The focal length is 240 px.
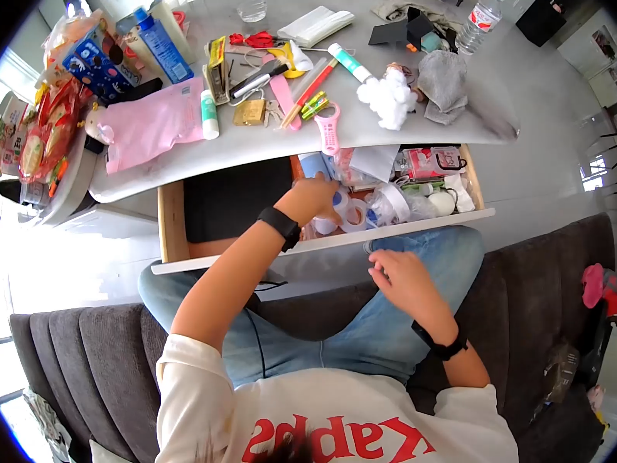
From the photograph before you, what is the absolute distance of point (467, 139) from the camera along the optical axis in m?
0.350

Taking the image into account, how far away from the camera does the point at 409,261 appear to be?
0.320 m

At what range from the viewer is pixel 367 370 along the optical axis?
36.9 cm

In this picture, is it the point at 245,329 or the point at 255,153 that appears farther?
the point at 245,329

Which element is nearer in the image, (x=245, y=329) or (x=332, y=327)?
(x=245, y=329)

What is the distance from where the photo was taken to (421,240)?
0.534 m

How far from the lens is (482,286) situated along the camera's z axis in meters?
0.450

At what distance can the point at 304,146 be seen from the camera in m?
0.352

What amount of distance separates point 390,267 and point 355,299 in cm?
25.8

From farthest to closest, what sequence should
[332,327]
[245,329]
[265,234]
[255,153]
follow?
[332,327]
[245,329]
[255,153]
[265,234]

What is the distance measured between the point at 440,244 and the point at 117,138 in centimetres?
67.9

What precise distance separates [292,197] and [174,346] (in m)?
0.226

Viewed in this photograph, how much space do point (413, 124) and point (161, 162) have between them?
1.451ft

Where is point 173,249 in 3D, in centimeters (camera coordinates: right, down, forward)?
(-26.8, 3.4, 41.6)

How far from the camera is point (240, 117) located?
1.130 feet

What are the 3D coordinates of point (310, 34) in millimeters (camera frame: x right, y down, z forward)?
(-1, -397, 358)

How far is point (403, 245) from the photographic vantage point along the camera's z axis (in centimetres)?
59.8

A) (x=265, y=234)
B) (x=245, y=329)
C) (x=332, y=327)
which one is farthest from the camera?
(x=332, y=327)

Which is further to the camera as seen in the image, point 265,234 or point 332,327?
point 332,327

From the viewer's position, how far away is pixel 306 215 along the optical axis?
1.006ft

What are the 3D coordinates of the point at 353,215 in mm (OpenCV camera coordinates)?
(83, -31, 439)

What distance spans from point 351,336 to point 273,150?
375 mm

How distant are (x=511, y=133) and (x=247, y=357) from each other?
73.7 centimetres
